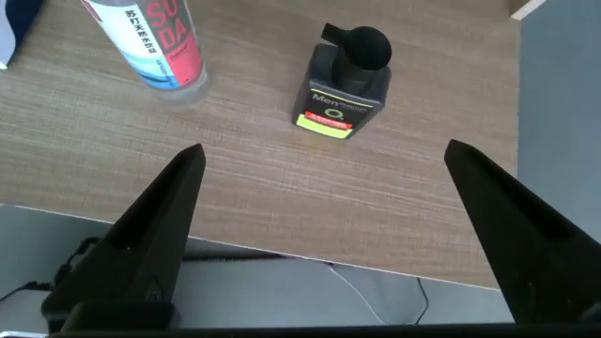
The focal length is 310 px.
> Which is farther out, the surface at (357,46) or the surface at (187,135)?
the surface at (187,135)
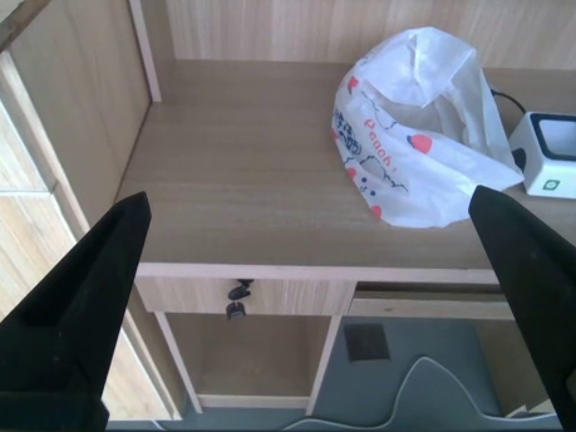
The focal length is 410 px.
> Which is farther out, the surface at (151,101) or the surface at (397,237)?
the surface at (151,101)
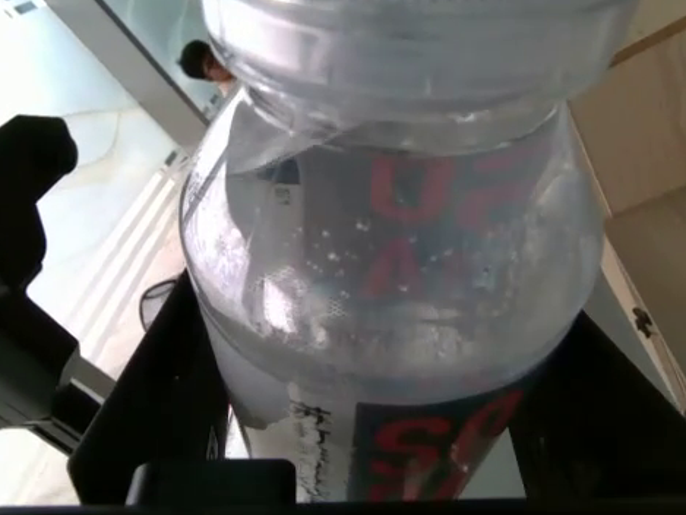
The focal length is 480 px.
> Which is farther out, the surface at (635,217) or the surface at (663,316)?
the surface at (635,217)
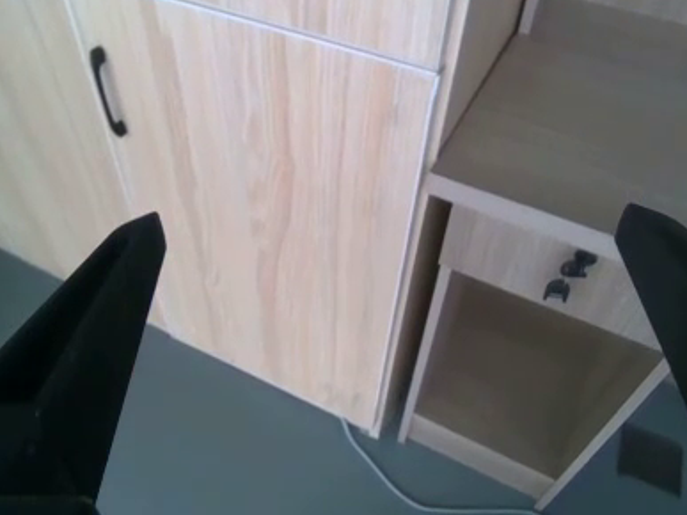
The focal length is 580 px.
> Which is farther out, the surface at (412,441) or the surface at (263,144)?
the surface at (412,441)
